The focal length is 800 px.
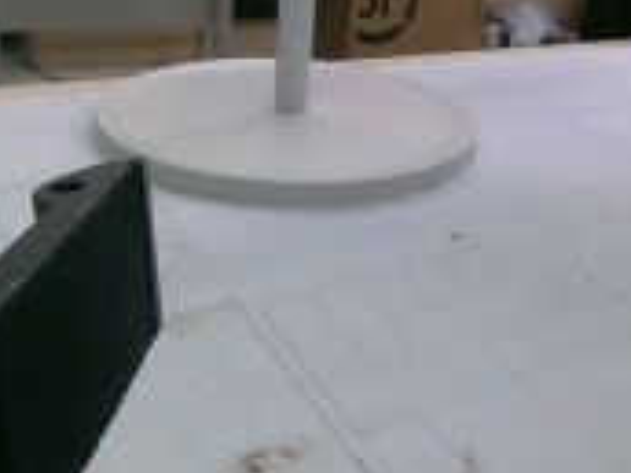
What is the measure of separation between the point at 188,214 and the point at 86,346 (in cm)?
27.1

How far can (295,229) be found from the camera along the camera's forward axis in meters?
0.35

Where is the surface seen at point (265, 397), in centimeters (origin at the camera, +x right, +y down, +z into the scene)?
(-1.4, 4.8, 24.8)

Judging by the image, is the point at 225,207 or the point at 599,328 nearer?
the point at 599,328

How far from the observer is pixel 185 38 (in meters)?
2.56

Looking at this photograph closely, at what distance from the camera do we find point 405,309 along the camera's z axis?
294 mm

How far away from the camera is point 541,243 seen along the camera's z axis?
1.125 ft

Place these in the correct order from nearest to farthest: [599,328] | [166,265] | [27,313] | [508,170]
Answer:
[27,313], [599,328], [166,265], [508,170]

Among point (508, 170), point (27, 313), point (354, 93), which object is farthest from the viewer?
point (354, 93)

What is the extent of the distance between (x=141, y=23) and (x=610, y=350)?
6.708ft

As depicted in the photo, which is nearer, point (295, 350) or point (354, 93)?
point (295, 350)

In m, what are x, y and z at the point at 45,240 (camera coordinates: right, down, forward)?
(-0.027, 0.000, 0.082)

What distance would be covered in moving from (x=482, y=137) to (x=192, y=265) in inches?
8.48

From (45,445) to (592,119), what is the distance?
18.89 inches

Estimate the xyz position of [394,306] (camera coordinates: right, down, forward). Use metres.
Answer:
(0.030, 0.025, 0.295)

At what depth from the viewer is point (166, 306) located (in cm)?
29.1

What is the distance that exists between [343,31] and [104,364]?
74.96 inches

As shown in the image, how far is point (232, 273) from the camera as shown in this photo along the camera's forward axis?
31.2 centimetres

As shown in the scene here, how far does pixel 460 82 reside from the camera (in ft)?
1.83

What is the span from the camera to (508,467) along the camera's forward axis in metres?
0.23

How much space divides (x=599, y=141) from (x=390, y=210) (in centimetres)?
17.4

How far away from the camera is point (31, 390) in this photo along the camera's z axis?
75 mm

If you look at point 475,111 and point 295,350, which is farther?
point 475,111
